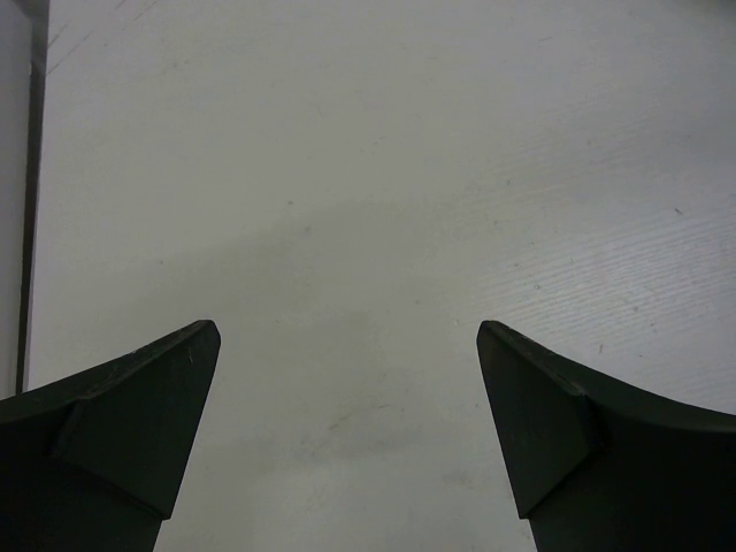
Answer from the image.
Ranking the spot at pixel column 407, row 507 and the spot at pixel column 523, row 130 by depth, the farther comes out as the spot at pixel column 523, row 130.
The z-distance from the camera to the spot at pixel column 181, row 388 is 12.3cm.
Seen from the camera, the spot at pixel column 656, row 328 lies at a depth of 22.9cm.
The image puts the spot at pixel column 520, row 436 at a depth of 11.1cm.
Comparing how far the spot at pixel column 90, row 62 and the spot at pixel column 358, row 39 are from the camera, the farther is the spot at pixel column 90, row 62.
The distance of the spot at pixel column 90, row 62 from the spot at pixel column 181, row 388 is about 39.9cm.
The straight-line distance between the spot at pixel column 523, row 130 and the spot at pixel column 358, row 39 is 14.6cm.
